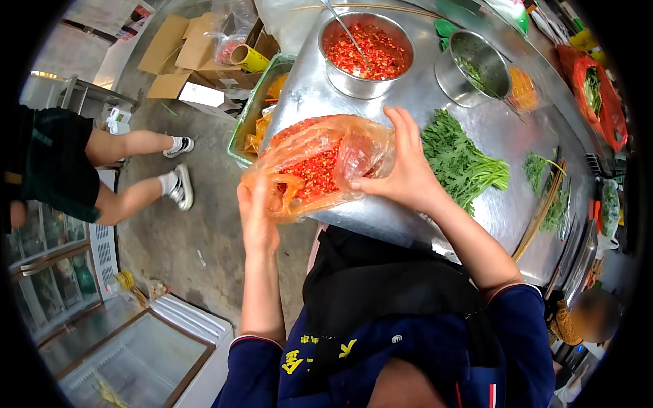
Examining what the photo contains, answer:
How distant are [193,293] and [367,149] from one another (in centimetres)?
153.1

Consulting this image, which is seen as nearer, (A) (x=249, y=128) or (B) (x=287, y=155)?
(B) (x=287, y=155)

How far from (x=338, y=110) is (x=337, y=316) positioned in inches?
13.14

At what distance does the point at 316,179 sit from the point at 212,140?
3.312ft

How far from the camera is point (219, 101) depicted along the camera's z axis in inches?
30.64

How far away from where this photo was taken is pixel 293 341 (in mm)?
196

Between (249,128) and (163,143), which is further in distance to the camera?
(163,143)

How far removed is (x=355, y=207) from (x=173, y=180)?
1.040m

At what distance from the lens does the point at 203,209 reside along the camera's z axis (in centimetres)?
113.9

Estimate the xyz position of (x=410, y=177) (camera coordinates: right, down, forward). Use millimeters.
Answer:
(108, -33, 238)

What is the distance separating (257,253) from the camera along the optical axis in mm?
278

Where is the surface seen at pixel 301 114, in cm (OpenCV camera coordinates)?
(-3.6, -16.7, 36.2)

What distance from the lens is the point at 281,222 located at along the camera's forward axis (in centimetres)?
33.3

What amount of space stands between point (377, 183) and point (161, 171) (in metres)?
1.917

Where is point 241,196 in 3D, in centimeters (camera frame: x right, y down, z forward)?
(-12.5, -1.4, 31.3)

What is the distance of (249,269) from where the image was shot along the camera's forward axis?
283 mm

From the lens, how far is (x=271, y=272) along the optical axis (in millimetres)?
299

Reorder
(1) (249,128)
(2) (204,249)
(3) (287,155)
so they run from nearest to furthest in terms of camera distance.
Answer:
1. (3) (287,155)
2. (1) (249,128)
3. (2) (204,249)

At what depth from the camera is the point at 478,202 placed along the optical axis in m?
0.343

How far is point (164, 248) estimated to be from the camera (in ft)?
3.921

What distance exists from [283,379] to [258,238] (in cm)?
18.3

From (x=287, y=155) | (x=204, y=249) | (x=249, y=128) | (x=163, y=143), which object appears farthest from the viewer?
(x=204, y=249)
